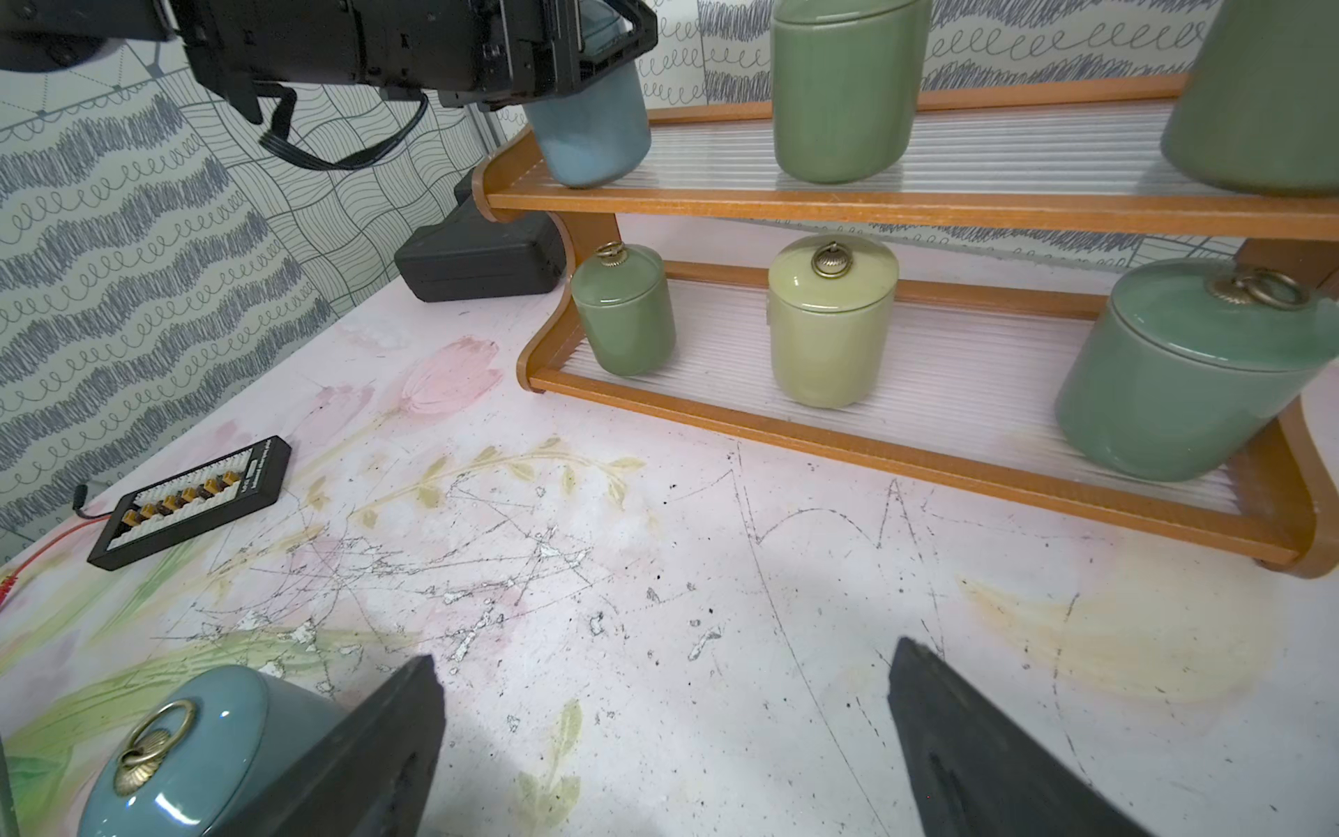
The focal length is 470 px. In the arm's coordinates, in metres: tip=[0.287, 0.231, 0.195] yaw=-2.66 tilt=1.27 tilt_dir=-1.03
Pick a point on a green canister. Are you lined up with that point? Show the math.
Green canister: at (848, 47)
Where the gripper would land if lowered straight down: (730, 819)
Gap right in the picture ≈ 0.091 m
Gap up in the picture ≈ 0.229 m
Picture right, in the arm's axes = (cos(yaw), sin(yaw)) = (cos(-2.66), sin(-2.66)) = (-0.886, -0.463)
Picture up, in the arm's axes = (-sin(yaw), cos(yaw)) = (0.463, -0.886)
Move = gap right × picture right + gap up × picture up = 0.091 × (-0.886, -0.463) + 0.229 × (0.463, -0.886) = (0.025, -0.245) m
Goal = tip + move = (0.287, 0.231) + (0.025, -0.245) = (0.312, -0.014) m
Length of the move = √(0.025² + (-0.245)²) = 0.246 m
Lined up (within 0.02 m)? 0.246 ≥ 0.02, so no
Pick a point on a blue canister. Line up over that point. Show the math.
Blue canister: at (593, 129)
Where the gripper would land if lowered straight down: (730, 819)
Gap right in the picture ≈ -0.044 m
Gap up in the picture ≈ 0.291 m
Picture right, in the arm's axes = (cos(yaw), sin(yaw)) = (cos(-2.66), sin(-2.66)) = (-0.886, -0.463)
Picture up, in the arm's axes = (-sin(yaw), cos(yaw)) = (0.463, -0.886)
Move = gap right × picture right + gap up × picture up = -0.044 × (-0.886, -0.463) + 0.291 × (0.463, -0.886) = (0.174, -0.237) m
Goal = tip + move = (0.287, 0.231) + (0.174, -0.237) = (0.461, -0.006) m
Length of the move = √(0.174² + (-0.237)²) = 0.294 m
Lined up to begin with (within 0.02 m)? 0.294 ≥ 0.02, so no
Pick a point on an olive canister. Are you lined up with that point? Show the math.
Olive canister: at (834, 274)
Where the gripper would land if lowered straight down: (730, 819)
Gap right in the picture ≈ 0.091 m
Gap up in the picture ≈ 0.224 m
Picture right, in the arm's axes = (cos(yaw), sin(yaw)) = (cos(-2.66), sin(-2.66)) = (-0.886, -0.463)
Picture up, in the arm's axes = (-sin(yaw), cos(yaw)) = (0.463, -0.886)
Move = gap right × picture right + gap up × picture up = 0.091 × (-0.886, -0.463) + 0.224 × (0.463, -0.886) = (0.023, -0.241) m
Goal = tip + move = (0.287, 0.231) + (0.023, -0.241) = (0.310, -0.010) m
Length of the move = √(0.023² + (-0.241)²) = 0.242 m
Lined up (within 0.02 m)? 0.242 ≥ 0.02, so no
